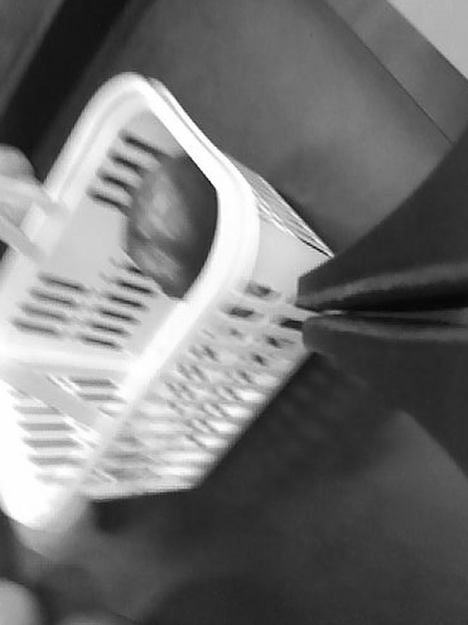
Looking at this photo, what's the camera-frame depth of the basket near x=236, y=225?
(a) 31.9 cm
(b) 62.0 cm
a
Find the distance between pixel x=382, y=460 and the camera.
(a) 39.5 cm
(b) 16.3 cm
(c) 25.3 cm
a
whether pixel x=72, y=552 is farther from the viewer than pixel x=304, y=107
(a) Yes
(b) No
a
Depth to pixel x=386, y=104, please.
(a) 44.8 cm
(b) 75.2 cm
a
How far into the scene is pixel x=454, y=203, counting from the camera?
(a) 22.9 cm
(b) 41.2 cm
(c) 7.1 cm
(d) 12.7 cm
c
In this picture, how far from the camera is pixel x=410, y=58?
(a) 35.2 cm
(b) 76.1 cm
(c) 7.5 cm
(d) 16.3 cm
a
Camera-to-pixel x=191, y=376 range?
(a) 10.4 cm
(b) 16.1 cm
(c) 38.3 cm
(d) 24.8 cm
c
